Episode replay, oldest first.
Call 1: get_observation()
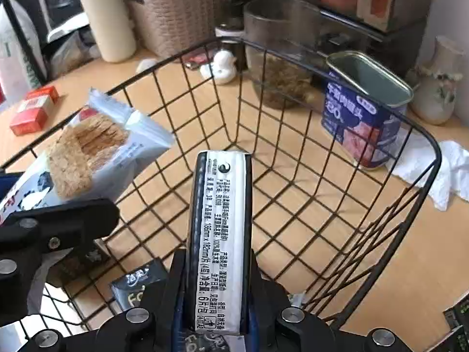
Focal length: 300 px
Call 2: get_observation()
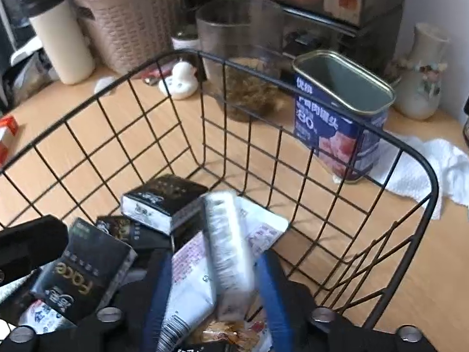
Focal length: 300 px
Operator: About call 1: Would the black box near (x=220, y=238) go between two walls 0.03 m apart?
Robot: yes
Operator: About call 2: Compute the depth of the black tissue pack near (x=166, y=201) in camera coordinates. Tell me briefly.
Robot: Maybe 0.222 m.
